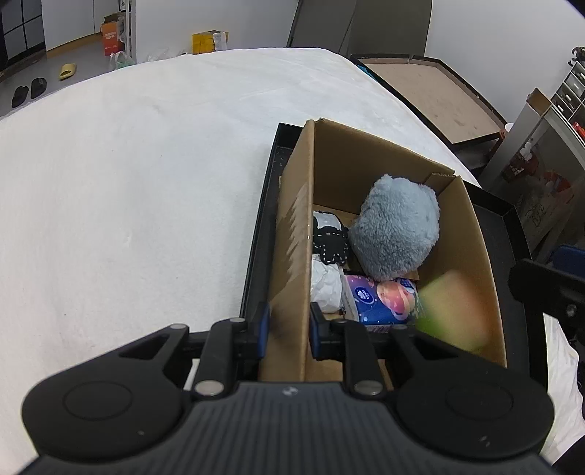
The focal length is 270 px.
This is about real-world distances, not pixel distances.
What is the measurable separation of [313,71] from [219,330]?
0.541 m

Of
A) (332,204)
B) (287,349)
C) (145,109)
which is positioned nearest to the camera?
(287,349)

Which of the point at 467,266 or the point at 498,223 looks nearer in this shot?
the point at 467,266

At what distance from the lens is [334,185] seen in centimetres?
24.5

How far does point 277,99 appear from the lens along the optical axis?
0.391 meters

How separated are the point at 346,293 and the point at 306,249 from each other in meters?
0.089

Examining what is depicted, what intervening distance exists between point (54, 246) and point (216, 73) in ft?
1.274

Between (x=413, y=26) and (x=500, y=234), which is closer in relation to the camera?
(x=500, y=234)

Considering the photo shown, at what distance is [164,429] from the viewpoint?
42mm

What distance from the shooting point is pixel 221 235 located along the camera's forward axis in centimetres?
24.8

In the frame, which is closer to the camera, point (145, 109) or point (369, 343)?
point (369, 343)

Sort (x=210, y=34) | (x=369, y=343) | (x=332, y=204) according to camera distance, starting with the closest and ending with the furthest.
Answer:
1. (x=369, y=343)
2. (x=332, y=204)
3. (x=210, y=34)

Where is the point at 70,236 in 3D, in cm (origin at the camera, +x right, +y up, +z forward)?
(-21.6, 0.7, 20.9)

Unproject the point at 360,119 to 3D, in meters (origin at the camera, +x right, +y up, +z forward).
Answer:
(0.120, 0.204, 0.405)

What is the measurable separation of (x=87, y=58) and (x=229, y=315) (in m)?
2.156

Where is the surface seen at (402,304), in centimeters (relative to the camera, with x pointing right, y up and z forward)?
(9.3, -4.9, 20.2)

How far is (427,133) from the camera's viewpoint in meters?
0.430

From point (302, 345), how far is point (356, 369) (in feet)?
0.143

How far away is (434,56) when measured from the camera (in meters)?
0.700

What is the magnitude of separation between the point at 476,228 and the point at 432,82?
671 mm

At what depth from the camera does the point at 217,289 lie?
220mm

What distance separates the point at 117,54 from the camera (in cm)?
83.7

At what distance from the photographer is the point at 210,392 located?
0.057 metres
